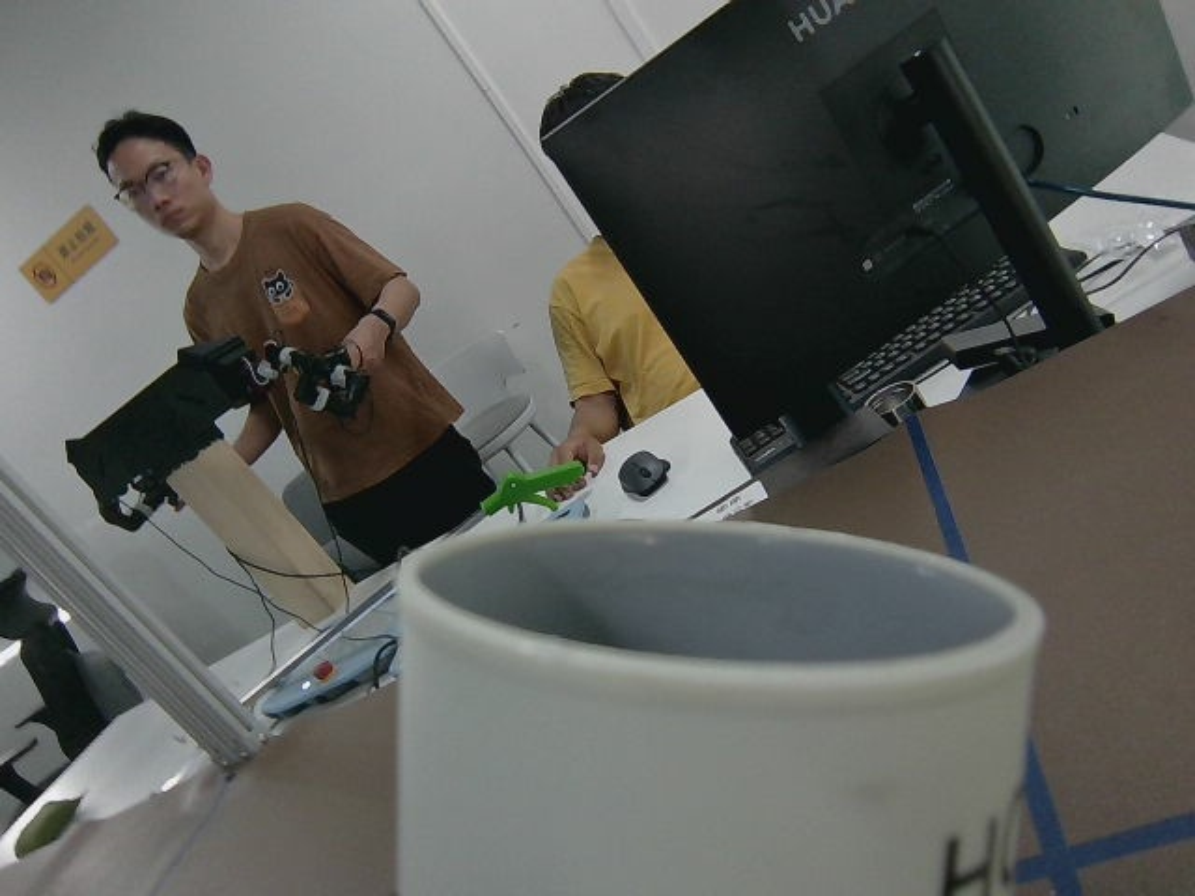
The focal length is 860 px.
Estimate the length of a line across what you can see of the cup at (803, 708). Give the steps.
Actual size ≈ 7.7 cm
Endpoints: (402, 708), (1027, 708)
Size in the image = 1027 - 402 = 625 px
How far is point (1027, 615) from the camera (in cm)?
11.9
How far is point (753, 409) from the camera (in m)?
0.777
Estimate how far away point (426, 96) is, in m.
2.506
